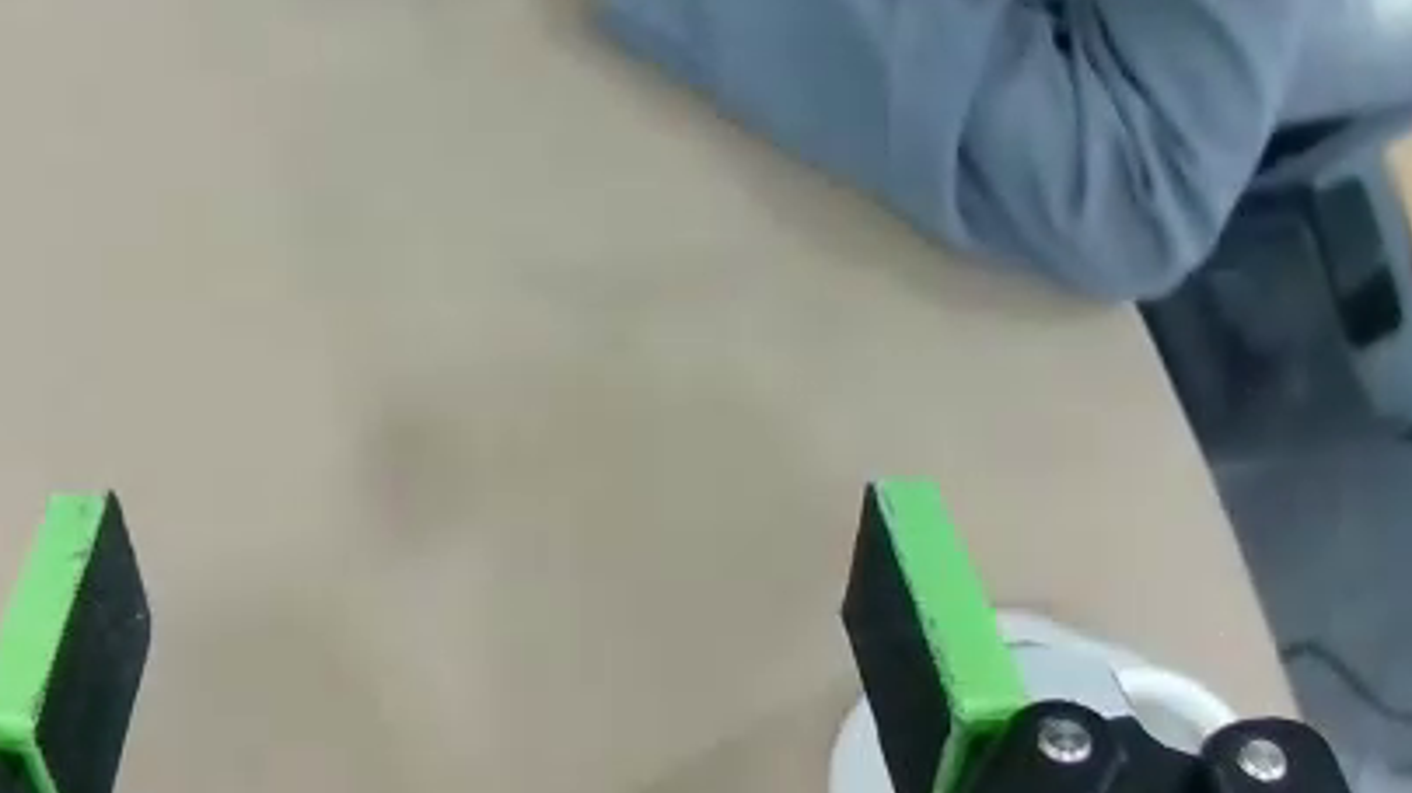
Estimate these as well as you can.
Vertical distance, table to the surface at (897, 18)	0.069 meters
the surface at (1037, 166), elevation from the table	0.069 meters
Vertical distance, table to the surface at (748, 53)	0.049 meters
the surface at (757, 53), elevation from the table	0.050 meters
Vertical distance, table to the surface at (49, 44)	0.000 meters
